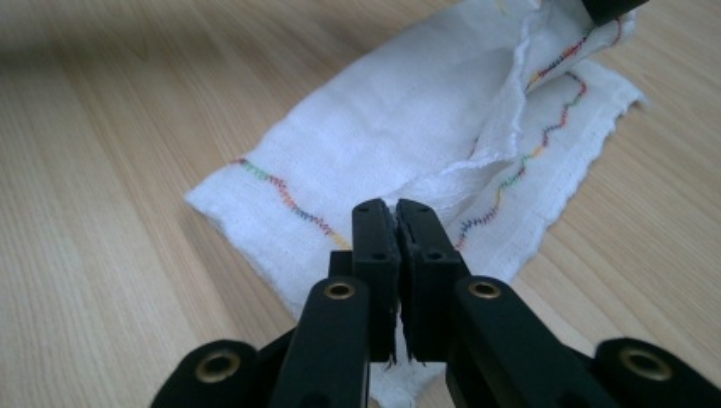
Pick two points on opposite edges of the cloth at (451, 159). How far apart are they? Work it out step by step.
Physical size ≈ 14.7 cm
Endpoints: (368, 56), (529, 256)
Size in pixels = √((529 - 368)² + (256 - 56)²) = 257 px
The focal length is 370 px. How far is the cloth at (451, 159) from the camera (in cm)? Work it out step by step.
Distance = focal length × physical size / size in pixels = 370 × 14.7 / 257 = 21.2 cm
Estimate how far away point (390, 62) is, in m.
0.226
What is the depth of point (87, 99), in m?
0.205
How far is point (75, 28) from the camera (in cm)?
23.4
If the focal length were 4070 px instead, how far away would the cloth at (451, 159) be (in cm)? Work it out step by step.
Distance = focal length × physical size / size in pixels = 4070 × 14.7 / 257 = 232.8 cm
